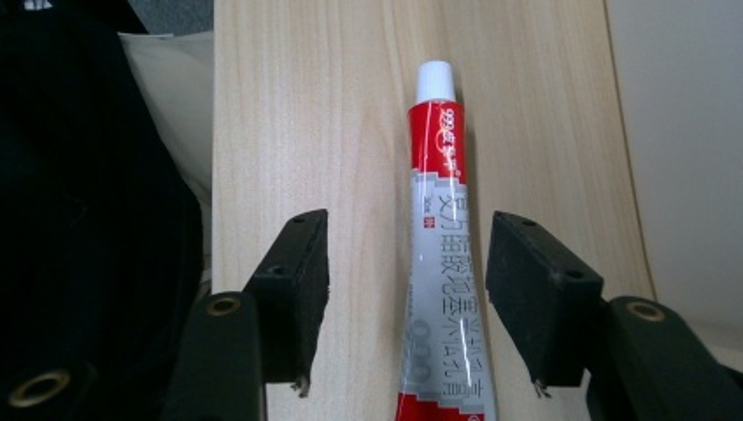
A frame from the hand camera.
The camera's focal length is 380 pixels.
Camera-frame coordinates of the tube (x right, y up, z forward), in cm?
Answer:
(2.5, -6.0, 12.5)
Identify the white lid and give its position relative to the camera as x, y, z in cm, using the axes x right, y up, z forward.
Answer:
(2.4, 5.2, 14.3)
